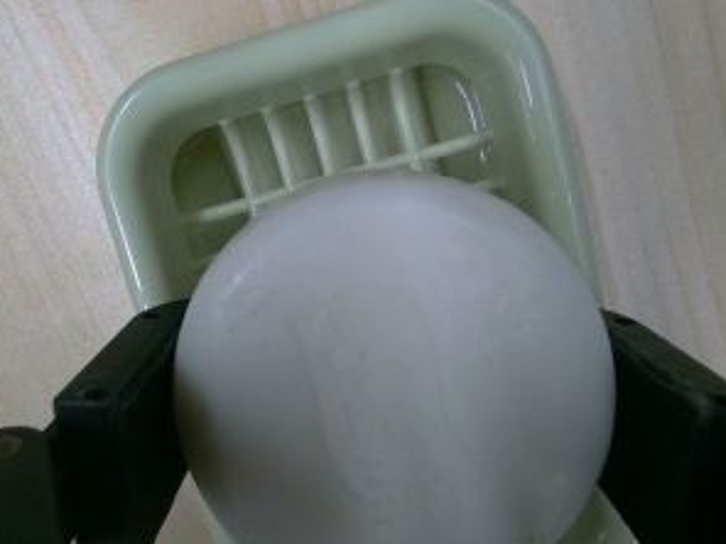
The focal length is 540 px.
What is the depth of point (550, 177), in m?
0.09
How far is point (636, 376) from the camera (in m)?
0.07
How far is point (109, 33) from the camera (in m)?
0.12
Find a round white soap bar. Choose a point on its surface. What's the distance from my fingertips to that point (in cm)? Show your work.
Where the fingertips would meet: at (367, 324), depth ≈ 11.2 cm
Round white soap bar: at (396, 373), depth ≈ 6.8 cm
Forward = object depth - fingertip depth = 6.8 - 11.2 = -4.4 cm
Right of the fingertips ≈ 0.0 cm
Down from the fingertips ≈ 0.4 cm
Total distance = √(forward² + right² + down²) = √((-4.4)² + 0.0² + 0.4²) = 4.4 cm
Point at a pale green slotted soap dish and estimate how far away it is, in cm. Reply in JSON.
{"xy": [403, 84], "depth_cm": 10.9}
